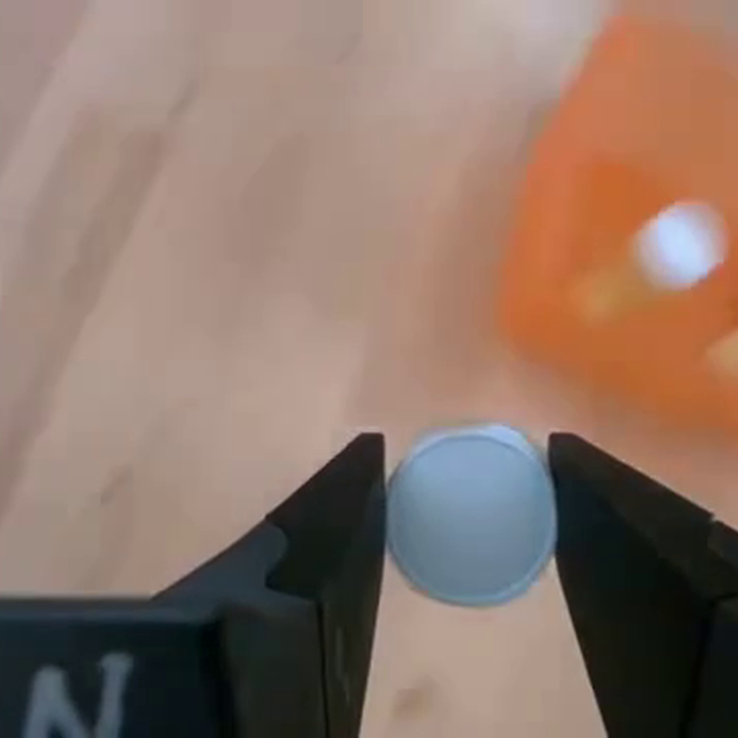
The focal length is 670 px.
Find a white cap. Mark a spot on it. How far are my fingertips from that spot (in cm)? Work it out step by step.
Where the fingertips would meet: pixel (458, 484), depth ≈ 10.9 cm
White cap: pixel (470, 493), depth ≈ 9.5 cm
Ahead = object depth - fingertip depth = 9.5 - 10.9 = -1.4 cm
Right of the fingertips ≈ 0.0 cm
Down from the fingertips ≈ -0.1 cm
Straight-line distance = √(ahead² + right² + down²) = √((-1.4)² + 0.0² + (-0.1)²) = 1.4 cm
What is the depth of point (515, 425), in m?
0.260
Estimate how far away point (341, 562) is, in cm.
6.9
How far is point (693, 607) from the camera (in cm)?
6.1
